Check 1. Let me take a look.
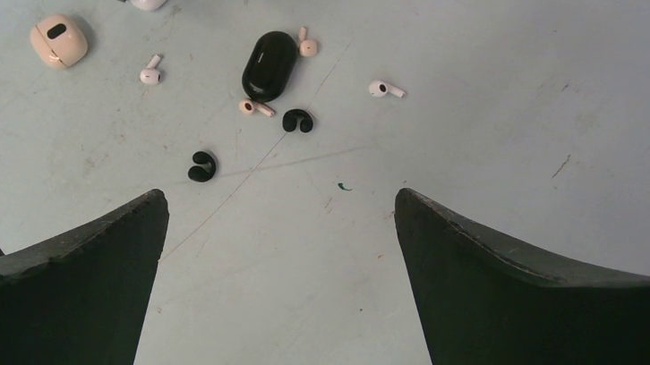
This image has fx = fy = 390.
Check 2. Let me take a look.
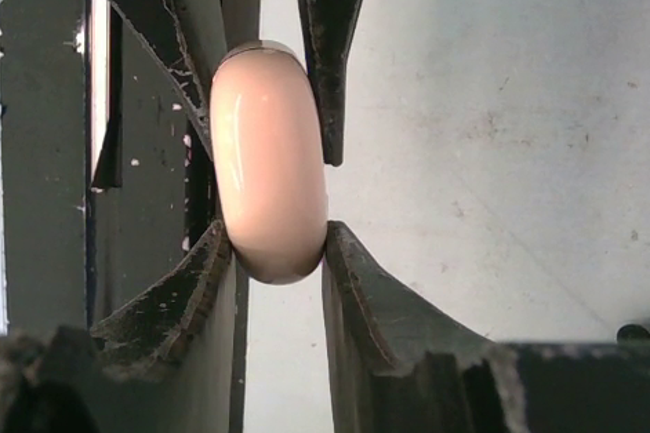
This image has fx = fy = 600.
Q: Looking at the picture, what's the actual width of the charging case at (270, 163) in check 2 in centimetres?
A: 2.2 centimetres
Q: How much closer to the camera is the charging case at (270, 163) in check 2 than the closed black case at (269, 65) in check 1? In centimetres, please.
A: 21.5 centimetres
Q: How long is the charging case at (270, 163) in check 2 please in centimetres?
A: 5.2 centimetres
